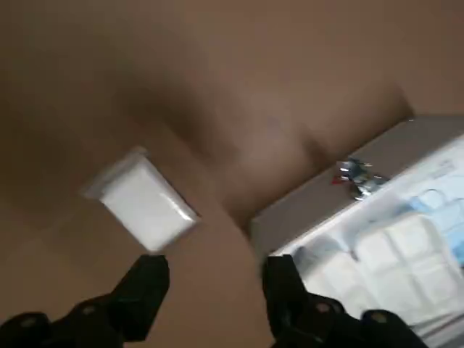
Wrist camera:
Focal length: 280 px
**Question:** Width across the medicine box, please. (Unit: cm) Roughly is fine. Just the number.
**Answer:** 7

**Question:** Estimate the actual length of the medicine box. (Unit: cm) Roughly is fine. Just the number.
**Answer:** 12

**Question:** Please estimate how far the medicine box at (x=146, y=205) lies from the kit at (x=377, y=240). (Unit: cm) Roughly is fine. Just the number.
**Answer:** 25

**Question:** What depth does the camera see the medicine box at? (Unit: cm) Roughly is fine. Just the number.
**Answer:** 33

